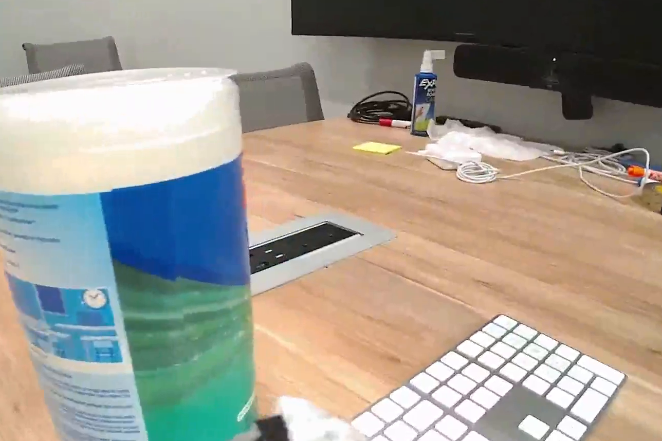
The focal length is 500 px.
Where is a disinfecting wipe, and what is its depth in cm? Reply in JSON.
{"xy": [109, 173], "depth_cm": 16.0}
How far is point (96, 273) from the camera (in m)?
0.175
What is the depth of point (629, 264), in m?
0.541
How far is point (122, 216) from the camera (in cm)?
16.8
